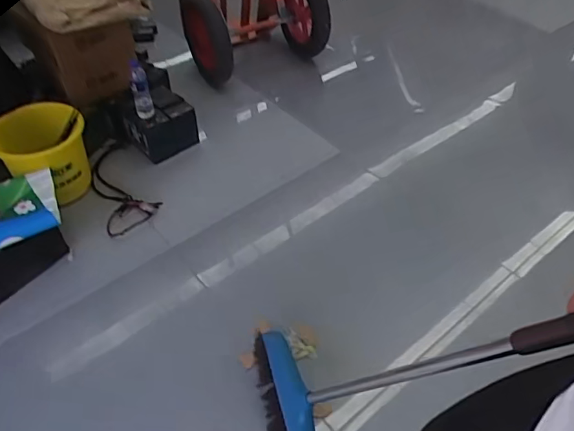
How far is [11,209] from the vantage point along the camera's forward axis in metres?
1.60

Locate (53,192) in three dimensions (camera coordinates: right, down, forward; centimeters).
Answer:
(-73.5, -7.2, 159.4)

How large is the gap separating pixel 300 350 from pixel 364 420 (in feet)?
0.80

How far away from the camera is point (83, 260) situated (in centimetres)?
164.0

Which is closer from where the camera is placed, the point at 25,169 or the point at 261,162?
the point at 25,169

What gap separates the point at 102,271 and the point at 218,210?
47.8cm

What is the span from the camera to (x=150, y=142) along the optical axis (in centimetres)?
187.9

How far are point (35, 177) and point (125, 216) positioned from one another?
29.7cm

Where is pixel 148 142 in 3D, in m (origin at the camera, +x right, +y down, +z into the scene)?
(-0.514, -0.272, 1.880)

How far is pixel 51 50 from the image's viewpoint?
1734mm

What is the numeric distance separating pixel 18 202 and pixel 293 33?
1394 millimetres

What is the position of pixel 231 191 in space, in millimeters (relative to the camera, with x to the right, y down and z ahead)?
(-212, -91, 1948)

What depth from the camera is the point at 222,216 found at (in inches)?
76.35

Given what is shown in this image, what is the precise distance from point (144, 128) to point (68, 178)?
1.059 ft

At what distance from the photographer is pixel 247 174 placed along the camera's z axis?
1.97 m

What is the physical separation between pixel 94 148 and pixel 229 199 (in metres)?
0.53

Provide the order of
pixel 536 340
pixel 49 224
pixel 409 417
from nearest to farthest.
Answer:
pixel 536 340, pixel 409 417, pixel 49 224

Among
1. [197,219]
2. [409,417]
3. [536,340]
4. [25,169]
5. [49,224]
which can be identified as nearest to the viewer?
[536,340]

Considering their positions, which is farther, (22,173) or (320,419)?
(22,173)

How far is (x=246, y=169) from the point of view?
1971mm

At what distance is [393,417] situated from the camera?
1.31m

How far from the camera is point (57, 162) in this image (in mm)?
1648

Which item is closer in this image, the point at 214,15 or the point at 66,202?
the point at 66,202
